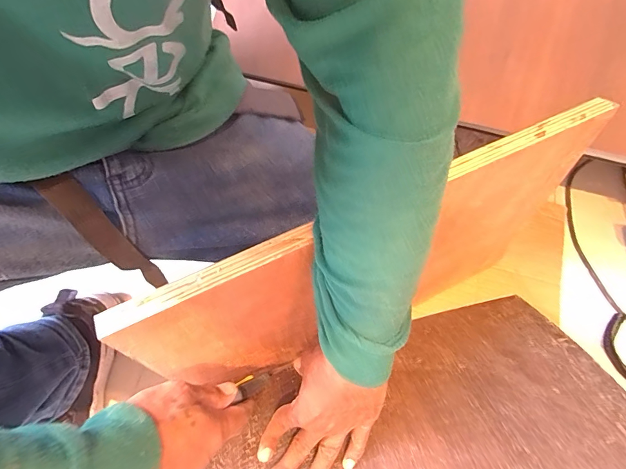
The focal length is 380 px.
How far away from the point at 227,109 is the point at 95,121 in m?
0.133

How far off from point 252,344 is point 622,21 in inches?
24.97

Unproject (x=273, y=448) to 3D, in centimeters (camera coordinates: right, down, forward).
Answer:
(-4.3, 23.2, 40.9)

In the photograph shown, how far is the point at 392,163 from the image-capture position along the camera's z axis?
0.202 m

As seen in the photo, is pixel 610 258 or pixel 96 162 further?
pixel 610 258

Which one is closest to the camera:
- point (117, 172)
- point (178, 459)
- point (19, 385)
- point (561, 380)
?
point (178, 459)

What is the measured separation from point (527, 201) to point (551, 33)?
0.261m

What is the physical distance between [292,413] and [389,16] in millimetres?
355

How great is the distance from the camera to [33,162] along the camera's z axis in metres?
0.240

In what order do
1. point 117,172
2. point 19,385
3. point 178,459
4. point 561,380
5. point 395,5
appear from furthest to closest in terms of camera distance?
point 561,380, point 19,385, point 117,172, point 178,459, point 395,5

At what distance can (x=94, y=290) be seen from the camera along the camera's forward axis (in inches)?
20.90

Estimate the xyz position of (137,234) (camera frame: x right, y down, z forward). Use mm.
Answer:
(-153, 0, 328)

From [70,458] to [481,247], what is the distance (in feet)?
1.626

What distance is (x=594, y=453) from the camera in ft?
1.307

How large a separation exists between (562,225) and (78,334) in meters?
0.766

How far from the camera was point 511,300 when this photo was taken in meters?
0.600

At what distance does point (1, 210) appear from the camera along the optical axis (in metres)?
0.271

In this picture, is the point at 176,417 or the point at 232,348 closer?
the point at 176,417

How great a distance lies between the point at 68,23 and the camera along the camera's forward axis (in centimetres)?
18.2

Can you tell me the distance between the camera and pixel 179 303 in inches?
11.18

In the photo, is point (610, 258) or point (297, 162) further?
point (610, 258)

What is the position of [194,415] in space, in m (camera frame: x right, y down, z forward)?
(-0.088, 0.135, 0.280)

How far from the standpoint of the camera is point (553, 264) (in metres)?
0.632
